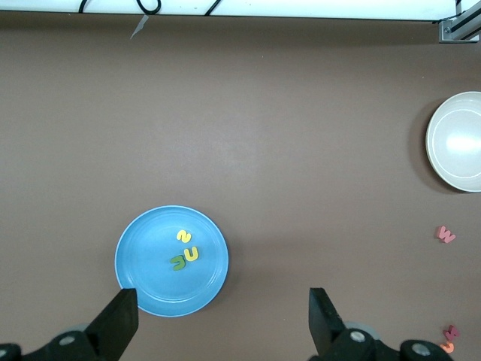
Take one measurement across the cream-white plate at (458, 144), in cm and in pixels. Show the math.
Actual size ~ 17.8 cm
Edge pixels: (453, 95), (453, 186)
Apparent size = 186 - 95 = 91 px
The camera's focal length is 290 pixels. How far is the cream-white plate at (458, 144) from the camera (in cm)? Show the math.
Distance = focal length * actual size / apparent size = 290 * 17.8 / 91 = 56.7 cm
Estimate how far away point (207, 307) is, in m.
0.542
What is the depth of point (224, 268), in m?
0.523
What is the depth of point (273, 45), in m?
0.561
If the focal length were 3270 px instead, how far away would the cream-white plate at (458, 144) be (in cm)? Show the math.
Distance = focal length * actual size / apparent size = 3270 * 17.8 / 91 = 639.6 cm
